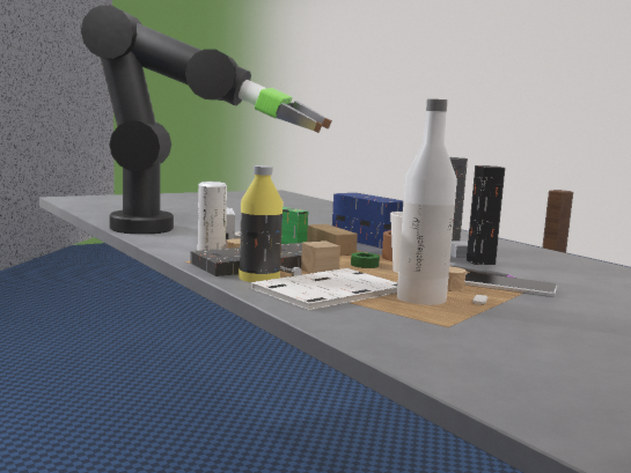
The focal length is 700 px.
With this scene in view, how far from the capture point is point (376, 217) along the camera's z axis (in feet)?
4.806

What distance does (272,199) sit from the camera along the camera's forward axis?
110.8cm

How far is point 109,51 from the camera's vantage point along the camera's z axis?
1.432 metres

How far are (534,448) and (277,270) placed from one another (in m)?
0.604

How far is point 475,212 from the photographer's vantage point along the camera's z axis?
1.342 m

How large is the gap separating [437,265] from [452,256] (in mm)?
395

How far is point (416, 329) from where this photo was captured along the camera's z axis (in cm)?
92.1

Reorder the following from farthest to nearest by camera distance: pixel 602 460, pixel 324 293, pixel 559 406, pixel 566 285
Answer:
1. pixel 566 285
2. pixel 324 293
3. pixel 559 406
4. pixel 602 460

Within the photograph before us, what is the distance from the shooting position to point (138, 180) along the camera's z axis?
4.909 feet

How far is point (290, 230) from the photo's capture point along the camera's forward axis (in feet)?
4.517

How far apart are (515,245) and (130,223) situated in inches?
33.49

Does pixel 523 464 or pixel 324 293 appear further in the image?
pixel 324 293

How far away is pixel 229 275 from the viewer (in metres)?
1.163

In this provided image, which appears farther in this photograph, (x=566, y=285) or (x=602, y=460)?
(x=566, y=285)

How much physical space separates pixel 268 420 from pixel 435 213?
172.9cm

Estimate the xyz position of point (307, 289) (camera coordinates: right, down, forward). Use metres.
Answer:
(-0.012, 0.081, 1.054)

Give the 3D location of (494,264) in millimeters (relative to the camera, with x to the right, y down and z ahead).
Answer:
(348, 54, 1352)

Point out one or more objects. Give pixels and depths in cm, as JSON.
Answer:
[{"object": "phone", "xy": [511, 285], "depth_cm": 115.5}, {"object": "box", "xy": [334, 237], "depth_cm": 135.9}, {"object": "cube", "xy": [320, 257], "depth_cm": 119.0}]
